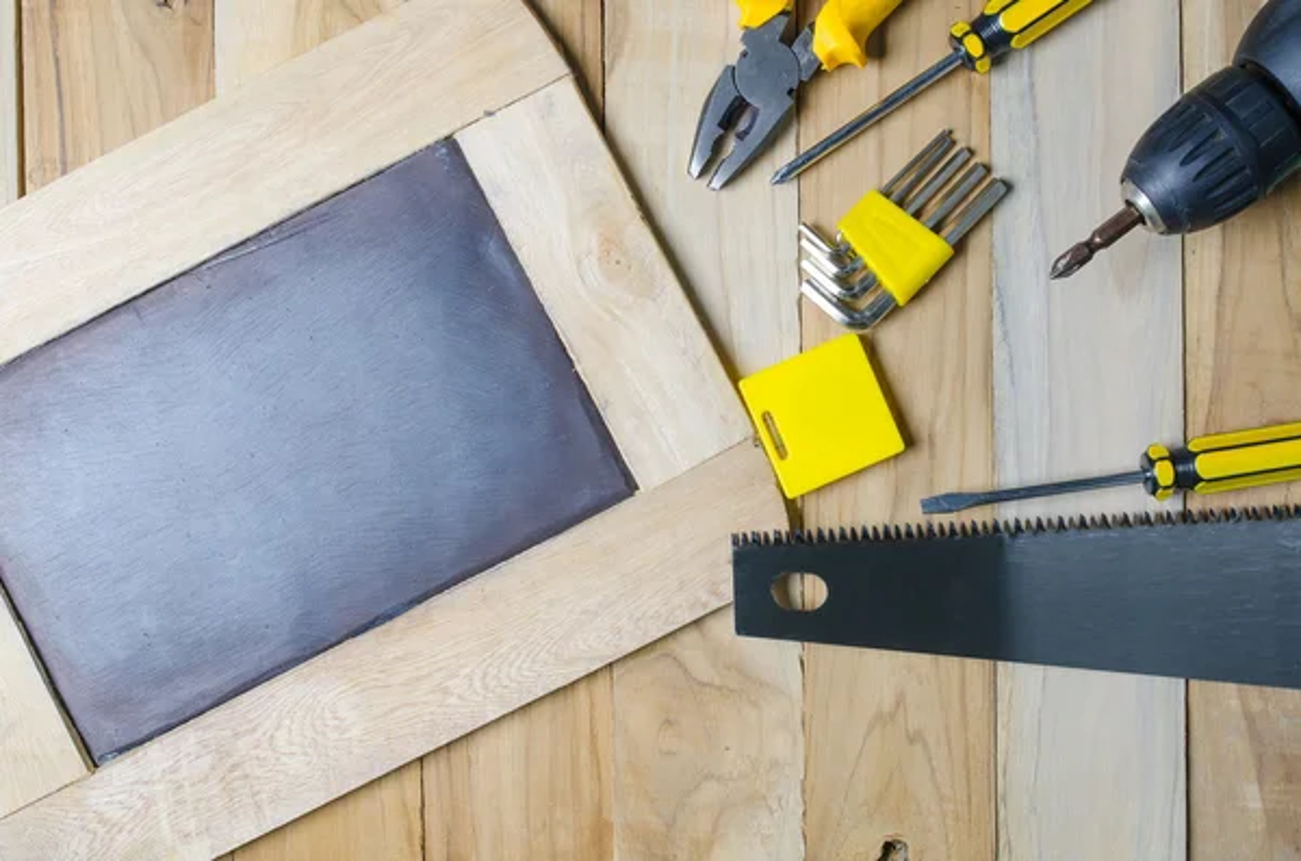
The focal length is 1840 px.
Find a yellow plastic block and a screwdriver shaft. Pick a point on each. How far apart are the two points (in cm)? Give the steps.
Yellow plastic block: at (822, 415), depth ≈ 77.4 cm
Screwdriver shaft: at (1024, 493), depth ≈ 76.6 cm
Gap across the image ≈ 8.9 cm
Depth gap = 77.4 - 76.6 = 0.8 cm
Total distance = √(gap across the image² + depth gap²) = √(8.9² + 0.8²) = 8.9 cm
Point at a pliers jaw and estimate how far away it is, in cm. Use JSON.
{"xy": [751, 98], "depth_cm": 77.3}
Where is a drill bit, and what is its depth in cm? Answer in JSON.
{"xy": [1096, 241], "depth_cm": 74.1}
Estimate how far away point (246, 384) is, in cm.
78.1
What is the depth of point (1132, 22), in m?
0.774
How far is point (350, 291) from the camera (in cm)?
78.1
